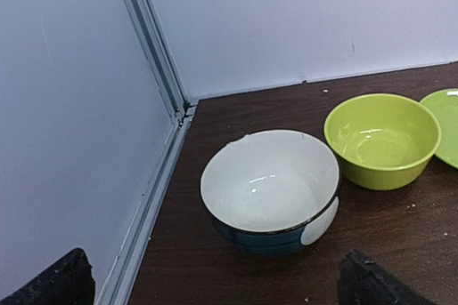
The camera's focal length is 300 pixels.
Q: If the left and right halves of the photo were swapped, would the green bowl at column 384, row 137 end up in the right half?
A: no
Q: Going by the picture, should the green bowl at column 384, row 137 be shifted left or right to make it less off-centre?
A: left
